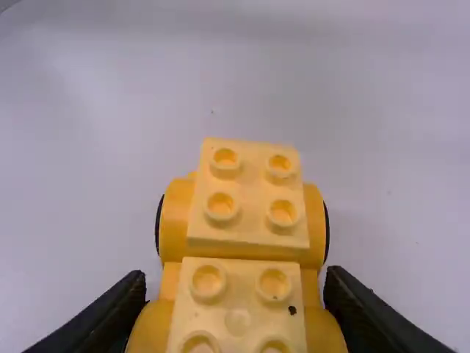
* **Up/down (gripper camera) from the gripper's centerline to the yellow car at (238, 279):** Up
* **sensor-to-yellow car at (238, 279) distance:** 7.5 centimetres
